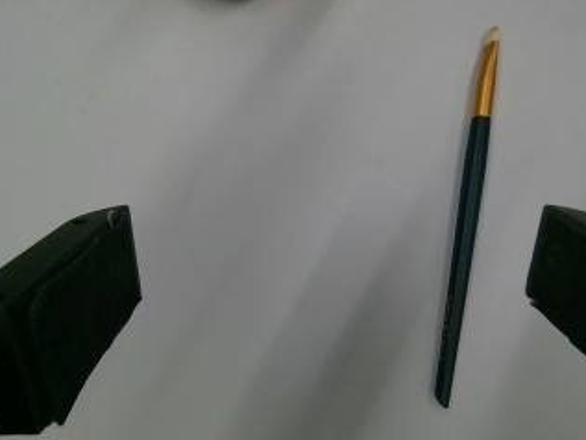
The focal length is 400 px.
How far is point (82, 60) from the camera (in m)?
0.195
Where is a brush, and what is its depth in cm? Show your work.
Position in the image: (464, 246)
Opposite edges: (442, 405), (493, 28)
Apparent size = sqrt((493 - 442)^2 + (405 - 28)^2) = 380 px
Actual size: about 15.8 cm
Depth = focal length * actual size / apparent size = 400 * 15.8 / 380 = 16.6 cm
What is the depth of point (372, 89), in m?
0.176
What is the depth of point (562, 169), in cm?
15.9
